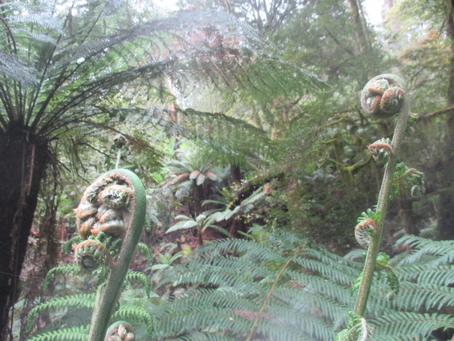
<question>I'd like the distance from the camera to the curled fern fiddlehead at (381, 106). Measure in centimeters. Just the number.</question>
<answer>62.4</answer>
